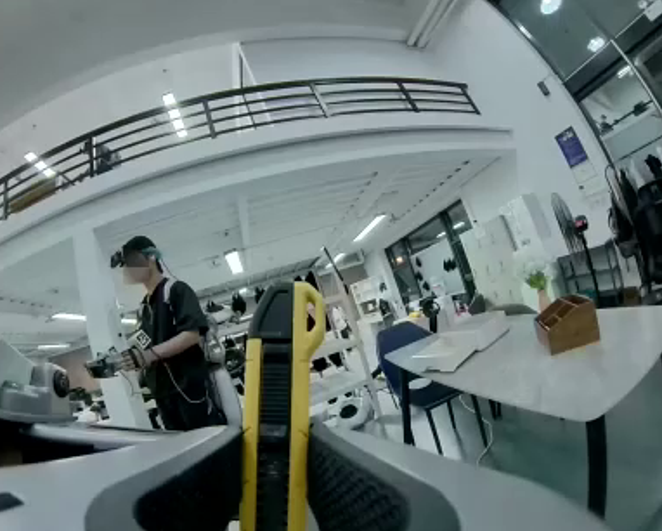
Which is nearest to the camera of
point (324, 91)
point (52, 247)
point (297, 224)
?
point (52, 247)

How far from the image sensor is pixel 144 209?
194.1 cm

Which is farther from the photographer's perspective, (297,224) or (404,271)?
(404,271)

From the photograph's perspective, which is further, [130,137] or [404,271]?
[404,271]

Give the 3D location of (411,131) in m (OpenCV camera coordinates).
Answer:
(0.957, -1.550, 2.937)

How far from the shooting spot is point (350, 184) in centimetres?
378.6

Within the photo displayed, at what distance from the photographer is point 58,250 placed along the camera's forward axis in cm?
169.9

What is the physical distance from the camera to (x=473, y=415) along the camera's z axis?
1.670 metres

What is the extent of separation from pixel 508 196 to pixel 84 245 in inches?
214.82

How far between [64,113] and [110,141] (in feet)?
5.545

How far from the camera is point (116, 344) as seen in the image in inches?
64.61

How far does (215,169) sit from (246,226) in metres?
1.279

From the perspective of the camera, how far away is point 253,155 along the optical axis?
2334 millimetres

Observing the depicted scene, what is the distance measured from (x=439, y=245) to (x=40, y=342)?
893.0cm

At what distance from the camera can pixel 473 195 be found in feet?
14.759

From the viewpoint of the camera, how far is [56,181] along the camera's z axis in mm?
1960

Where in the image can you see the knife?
[278, 431]

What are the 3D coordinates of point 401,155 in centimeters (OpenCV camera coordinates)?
(78.1, -119.9, 282.8)
